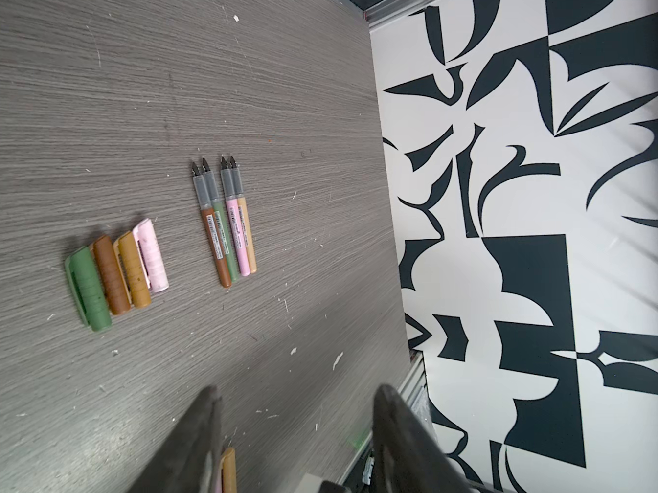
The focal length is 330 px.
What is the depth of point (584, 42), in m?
0.54
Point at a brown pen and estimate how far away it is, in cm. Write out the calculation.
Position in the image: (196, 172)
Opposite edges: (195, 164), (226, 287)
Size in the image = √((226 − 195)² + (287 − 164)²) = 127 px
True size ≈ 12.1 cm
Depth = focal length × true size ÷ size in the image = 330 × 12.1 ÷ 127 = 31.4 cm
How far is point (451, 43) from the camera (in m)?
0.66
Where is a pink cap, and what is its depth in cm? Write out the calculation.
Position in the image: (144, 235)
Opposite edges: (140, 221), (160, 291)
Size in the image = √((160 − 140)² + (291 − 221)²) = 73 px
True size ≈ 5.8 cm
Depth = focal length × true size ÷ size in the image = 330 × 5.8 ÷ 73 = 26.2 cm
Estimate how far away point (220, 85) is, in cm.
36.3
